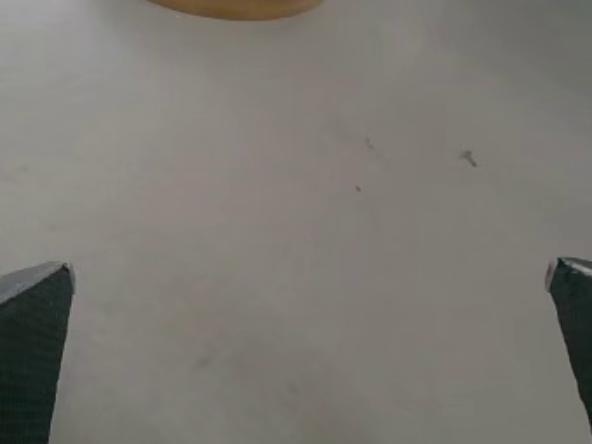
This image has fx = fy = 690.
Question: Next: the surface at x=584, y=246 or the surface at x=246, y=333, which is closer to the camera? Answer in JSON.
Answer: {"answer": "surface at x=246, y=333"}

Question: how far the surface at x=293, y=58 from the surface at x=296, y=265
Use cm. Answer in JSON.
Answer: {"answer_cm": 10.5}

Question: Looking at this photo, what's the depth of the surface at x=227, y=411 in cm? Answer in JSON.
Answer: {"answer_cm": 15.1}

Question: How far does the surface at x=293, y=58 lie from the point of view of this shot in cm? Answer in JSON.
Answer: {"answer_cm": 26.2}

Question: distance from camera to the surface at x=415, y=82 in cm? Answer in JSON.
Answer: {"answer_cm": 26.8}

